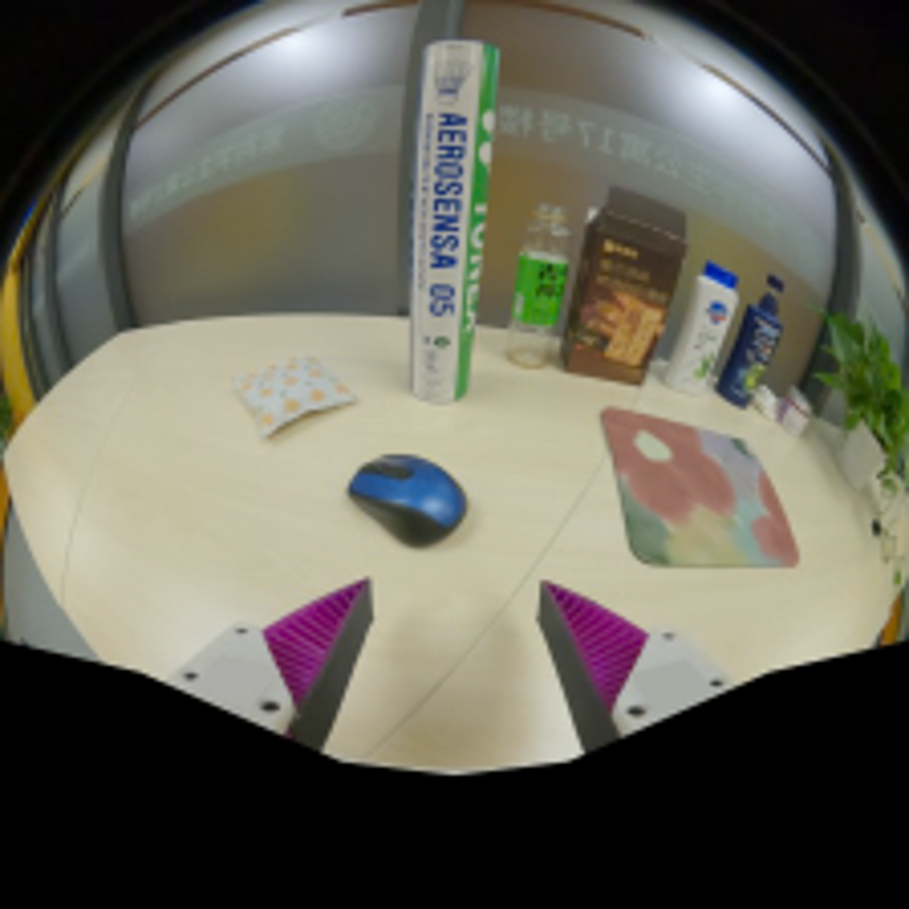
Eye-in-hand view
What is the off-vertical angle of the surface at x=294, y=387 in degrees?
85°.
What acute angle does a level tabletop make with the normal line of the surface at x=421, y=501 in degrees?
68°.
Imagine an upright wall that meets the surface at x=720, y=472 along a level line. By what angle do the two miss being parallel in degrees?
90°.
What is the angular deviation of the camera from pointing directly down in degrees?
46°.
